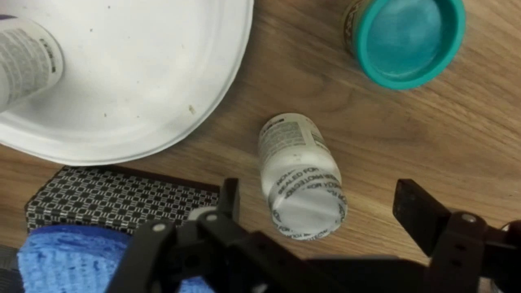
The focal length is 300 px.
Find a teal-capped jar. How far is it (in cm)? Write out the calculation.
Pixel: (407, 36)
Endpoints: (353, 44), (460, 44)
Apparent size = 460 - 353 = 107 px
Real size: about 5.0 cm
Depth = focal length * real size / apparent size = 300 * 5.0 / 107 = 14.0 cm
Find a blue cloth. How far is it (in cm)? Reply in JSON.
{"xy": [77, 256], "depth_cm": 16.1}
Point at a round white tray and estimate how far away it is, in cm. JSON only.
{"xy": [163, 81], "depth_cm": 19.9}
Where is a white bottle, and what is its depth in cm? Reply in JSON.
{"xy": [27, 60], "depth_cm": 15.3}
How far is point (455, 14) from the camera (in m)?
0.139
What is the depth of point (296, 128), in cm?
18.7
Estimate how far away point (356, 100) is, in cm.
21.5
